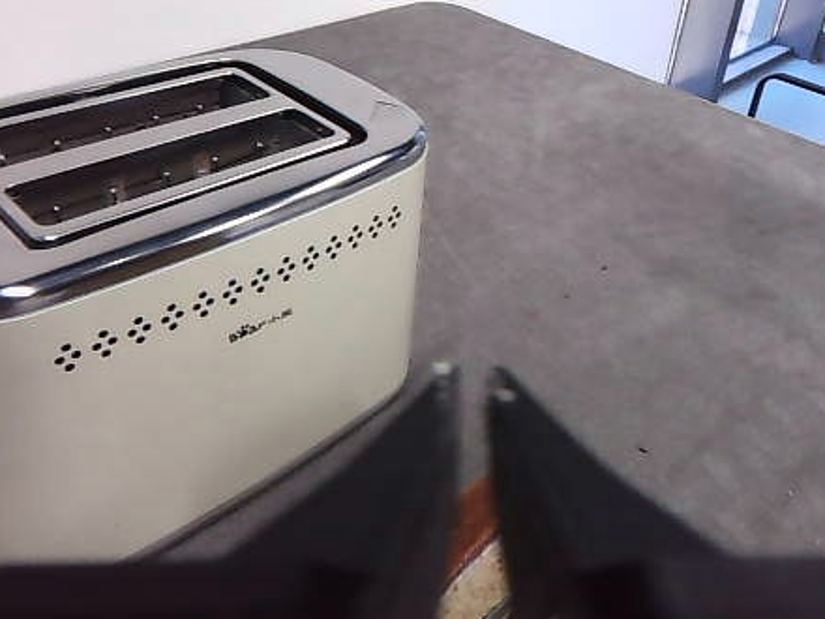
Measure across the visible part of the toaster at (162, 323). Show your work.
Real span: about 21.9 cm
Opposite edges: (105, 78), (207, 515)
Apparent span = sqrt((207 - 105)^2 + (515 - 78)^2) = 449 px
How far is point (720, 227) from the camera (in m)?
0.73
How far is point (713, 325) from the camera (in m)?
0.61
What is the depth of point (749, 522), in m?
0.46
